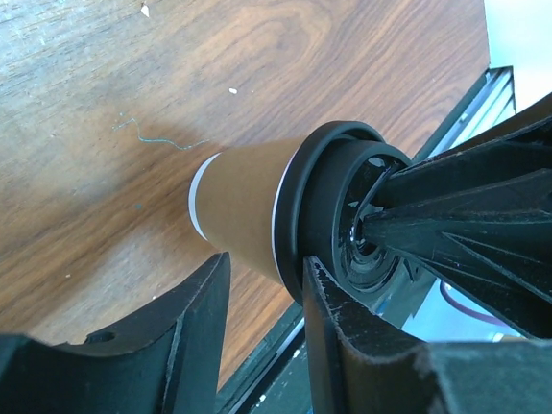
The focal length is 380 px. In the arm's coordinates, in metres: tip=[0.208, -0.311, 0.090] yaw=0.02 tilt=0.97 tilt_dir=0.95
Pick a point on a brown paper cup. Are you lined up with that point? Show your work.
Brown paper cup: at (246, 208)
Where the gripper would land, going straight down: (167, 230)
Error right in the picture ~ 0.007 m
Error up in the picture ~ 0.019 m
Picture right, in the arm's axes = (cos(yaw), sin(yaw)) = (cos(0.02), sin(0.02)) = (1.000, 0.020)
Picture up, in the arm's axes = (-sin(yaw), cos(yaw)) = (-0.020, 1.000)
Move = error right * picture right + error up * picture up = 0.007 * (1.000, 0.020) + 0.019 * (-0.020, 1.000) = (0.007, 0.019) m
New position = tip + move = (0.208, -0.311) + (0.007, 0.019) = (0.215, -0.292) m
Length of the move = sqrt(0.007**2 + 0.019**2) = 0.02025 m
Lined up (within 0.02 m)? 0.02025 >= 0.02, so no
